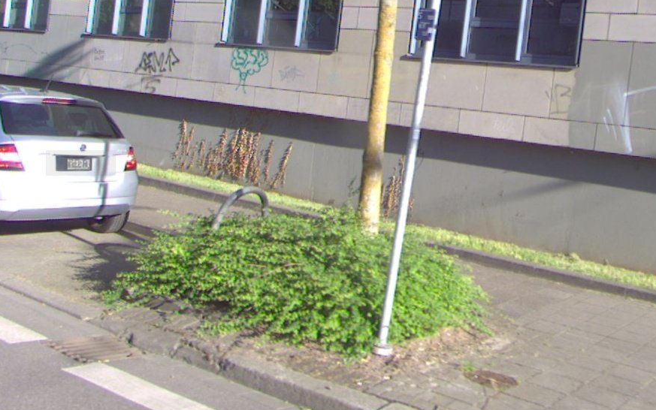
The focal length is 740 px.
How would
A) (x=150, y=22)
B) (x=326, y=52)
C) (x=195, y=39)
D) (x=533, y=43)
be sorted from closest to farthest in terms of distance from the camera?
(x=533, y=43), (x=326, y=52), (x=195, y=39), (x=150, y=22)

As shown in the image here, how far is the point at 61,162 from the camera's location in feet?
25.3

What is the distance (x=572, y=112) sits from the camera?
876 centimetres

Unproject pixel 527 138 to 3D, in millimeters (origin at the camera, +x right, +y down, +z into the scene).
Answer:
(2537, -807, 9180)

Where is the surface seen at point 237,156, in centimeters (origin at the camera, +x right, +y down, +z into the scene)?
(-148, -80, 1285)

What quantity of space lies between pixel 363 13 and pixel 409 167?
234 centimetres

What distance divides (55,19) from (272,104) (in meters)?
6.44

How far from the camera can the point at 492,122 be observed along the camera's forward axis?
9.48 m

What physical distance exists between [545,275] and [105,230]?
4.81 m

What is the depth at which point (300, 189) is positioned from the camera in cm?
1192

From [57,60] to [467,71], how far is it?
9.61 meters

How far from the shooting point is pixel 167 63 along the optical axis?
13.7 meters

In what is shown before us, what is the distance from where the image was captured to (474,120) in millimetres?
9647

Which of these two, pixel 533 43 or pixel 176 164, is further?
pixel 176 164

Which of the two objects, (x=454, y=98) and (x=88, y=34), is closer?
(x=454, y=98)

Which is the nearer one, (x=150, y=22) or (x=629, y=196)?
(x=629, y=196)

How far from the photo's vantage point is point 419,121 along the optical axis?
1025cm

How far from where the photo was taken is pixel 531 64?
9098mm

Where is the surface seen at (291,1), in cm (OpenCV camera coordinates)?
(-69, -373, 1410)

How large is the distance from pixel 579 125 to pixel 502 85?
3.97 ft

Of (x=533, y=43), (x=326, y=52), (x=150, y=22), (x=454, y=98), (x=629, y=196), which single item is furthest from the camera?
(x=150, y=22)

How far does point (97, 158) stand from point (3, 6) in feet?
37.5

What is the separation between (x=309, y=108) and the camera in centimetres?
1154
